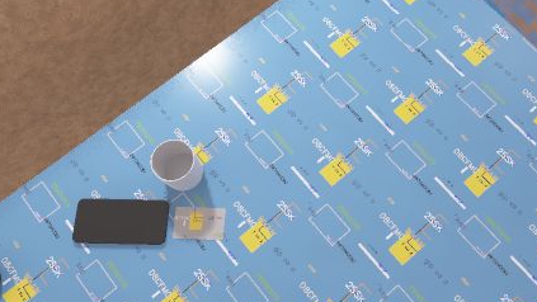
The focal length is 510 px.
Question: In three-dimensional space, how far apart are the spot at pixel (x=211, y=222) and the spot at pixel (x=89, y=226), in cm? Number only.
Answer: 20.4

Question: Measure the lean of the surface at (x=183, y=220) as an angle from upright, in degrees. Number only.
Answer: 90

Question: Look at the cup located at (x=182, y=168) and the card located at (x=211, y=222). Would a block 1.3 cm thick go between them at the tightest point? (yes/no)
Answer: yes

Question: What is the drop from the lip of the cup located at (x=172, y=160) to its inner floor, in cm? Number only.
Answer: 6.6

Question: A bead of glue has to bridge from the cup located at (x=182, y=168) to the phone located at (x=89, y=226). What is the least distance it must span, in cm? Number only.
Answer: 2.4

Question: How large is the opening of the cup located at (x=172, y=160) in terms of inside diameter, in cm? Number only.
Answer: 6.8

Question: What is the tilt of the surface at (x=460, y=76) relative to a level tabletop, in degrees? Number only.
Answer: 0

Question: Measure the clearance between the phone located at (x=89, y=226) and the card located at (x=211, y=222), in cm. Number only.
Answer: 1.1

